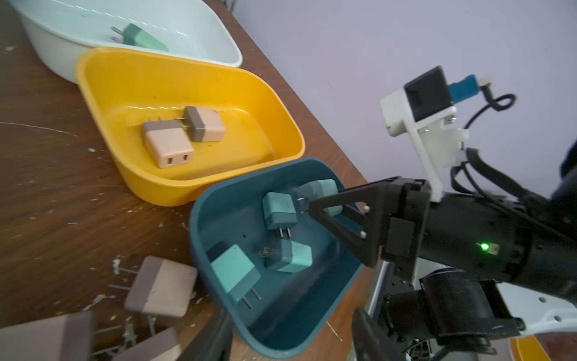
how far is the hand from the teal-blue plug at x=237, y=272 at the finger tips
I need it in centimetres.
12.6 cm
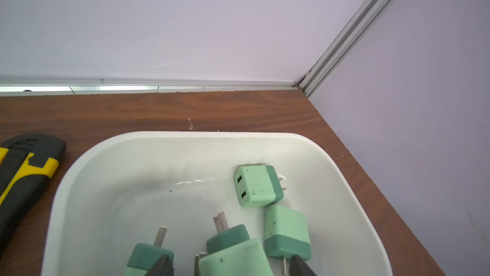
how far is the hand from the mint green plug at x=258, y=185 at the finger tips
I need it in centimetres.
10.8 cm
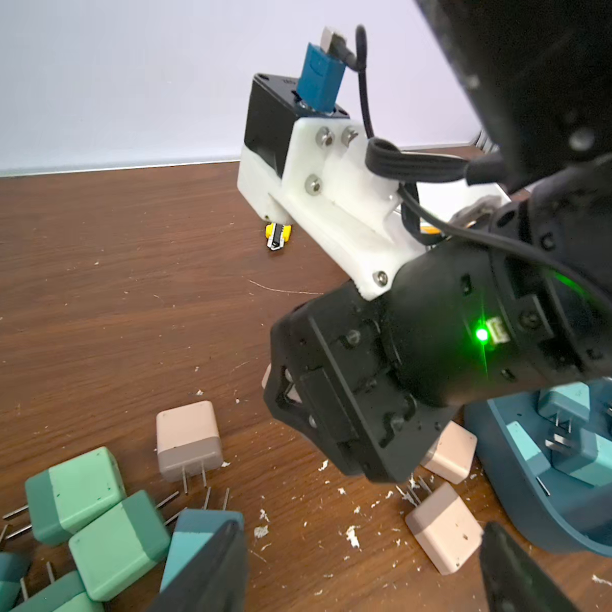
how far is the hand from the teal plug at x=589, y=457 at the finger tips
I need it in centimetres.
28.2 cm
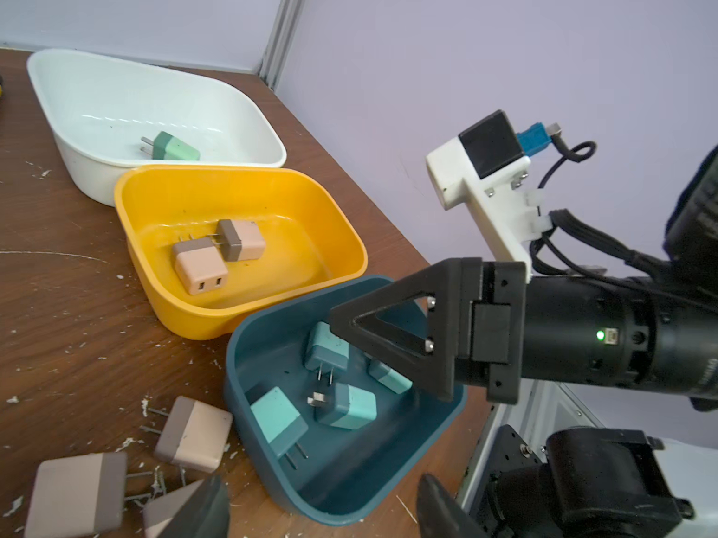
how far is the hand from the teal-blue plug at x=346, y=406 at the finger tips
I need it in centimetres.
18.6 cm
